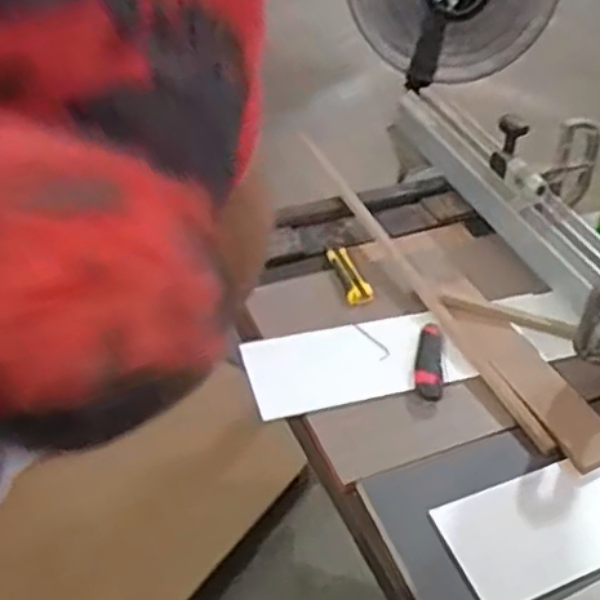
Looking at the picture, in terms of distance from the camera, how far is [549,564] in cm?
83.3

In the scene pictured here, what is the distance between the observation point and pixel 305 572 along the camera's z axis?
5.288 feet

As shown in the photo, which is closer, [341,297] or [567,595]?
[567,595]

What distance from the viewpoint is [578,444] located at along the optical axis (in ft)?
3.083

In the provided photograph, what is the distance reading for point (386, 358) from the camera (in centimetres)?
108.1

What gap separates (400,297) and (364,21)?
797mm

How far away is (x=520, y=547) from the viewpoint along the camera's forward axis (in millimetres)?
851

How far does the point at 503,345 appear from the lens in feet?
3.510

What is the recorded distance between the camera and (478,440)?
3.169ft

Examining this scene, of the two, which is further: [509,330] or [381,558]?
[509,330]

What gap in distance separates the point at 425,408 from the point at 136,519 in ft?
4.764

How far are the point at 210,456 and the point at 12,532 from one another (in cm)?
56.1

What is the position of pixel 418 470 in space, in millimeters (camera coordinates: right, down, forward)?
(147, 211, 945)

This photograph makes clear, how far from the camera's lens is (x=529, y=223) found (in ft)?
3.987

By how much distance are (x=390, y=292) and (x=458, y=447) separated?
29.9cm

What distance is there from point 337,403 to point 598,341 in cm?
36.5

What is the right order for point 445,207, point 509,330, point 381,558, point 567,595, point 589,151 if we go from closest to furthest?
1. point 567,595
2. point 381,558
3. point 509,330
4. point 589,151
5. point 445,207

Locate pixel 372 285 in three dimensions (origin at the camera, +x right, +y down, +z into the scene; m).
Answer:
(0.113, -0.021, 1.203)

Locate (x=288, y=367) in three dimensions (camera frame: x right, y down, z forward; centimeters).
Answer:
(-1.2, 9.1, 106.4)

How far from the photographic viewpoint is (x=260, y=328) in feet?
3.745

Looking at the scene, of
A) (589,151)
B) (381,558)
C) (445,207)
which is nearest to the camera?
(381,558)

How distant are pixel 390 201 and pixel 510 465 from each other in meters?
0.570
